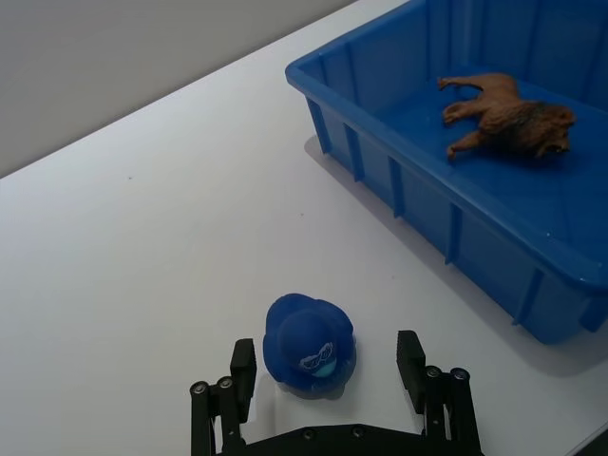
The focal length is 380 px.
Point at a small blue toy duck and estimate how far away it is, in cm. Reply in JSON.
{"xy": [309, 343], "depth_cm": 15.3}
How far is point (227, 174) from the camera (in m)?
0.312
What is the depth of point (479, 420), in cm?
15.7
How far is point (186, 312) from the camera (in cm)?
22.8
